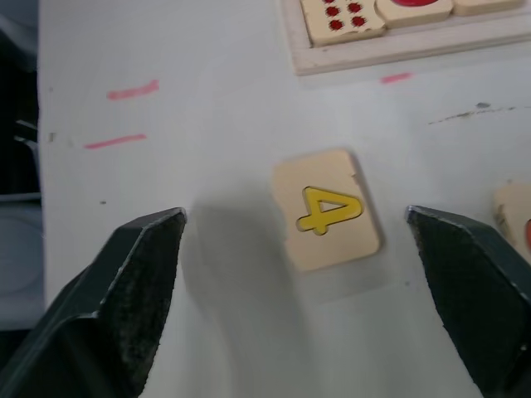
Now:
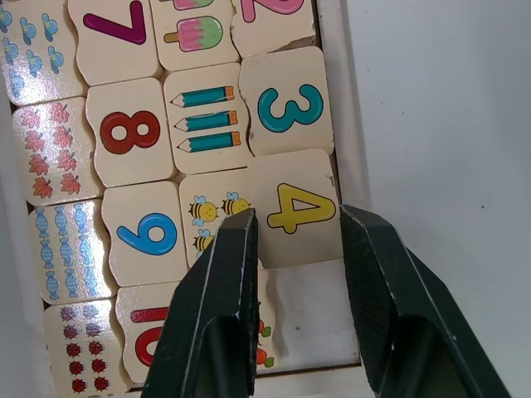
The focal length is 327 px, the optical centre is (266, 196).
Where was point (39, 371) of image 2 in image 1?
[288, 31]
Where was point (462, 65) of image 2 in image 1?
out of view
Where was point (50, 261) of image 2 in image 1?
out of view
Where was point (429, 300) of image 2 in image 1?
on the gripper
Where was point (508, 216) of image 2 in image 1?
out of view
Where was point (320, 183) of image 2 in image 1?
moved
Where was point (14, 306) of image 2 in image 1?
out of view
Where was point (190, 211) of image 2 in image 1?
out of view
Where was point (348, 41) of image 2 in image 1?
out of view
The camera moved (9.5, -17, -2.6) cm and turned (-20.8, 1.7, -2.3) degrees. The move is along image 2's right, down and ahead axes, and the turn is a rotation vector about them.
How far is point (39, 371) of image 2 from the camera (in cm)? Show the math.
In image 1: (288, 31)
Lens distortion: small
Without the rotation = (288, 31) rotated by (20.8, -1.7, 2.3) degrees = (295, -160)
Shift in y = -160 − 371 = -531 px
Pixels from centre = -160 − 196 = -356 px
Depth = (focal length × move down − pixels from centre × move ahead) ÷ shift = (327 × (-17) − (-356) × (-2.6)) ÷ (-531) = (-5559 − 925.6) ÷ (-531) = -6484.6 ÷ (-531) = 12.2 cm
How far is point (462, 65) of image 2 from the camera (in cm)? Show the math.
In image 1: out of view, so can't triangulate
Depth ≈ 10.9 cm
